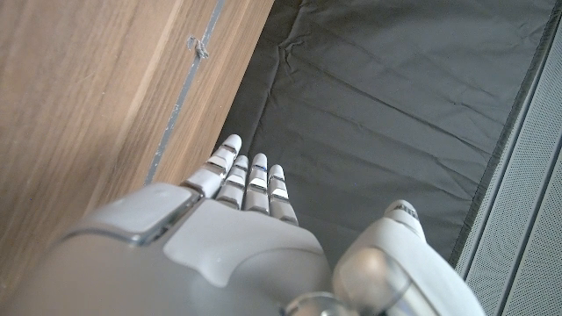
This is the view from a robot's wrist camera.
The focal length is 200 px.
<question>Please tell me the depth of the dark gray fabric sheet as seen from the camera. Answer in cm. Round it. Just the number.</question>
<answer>58</answer>
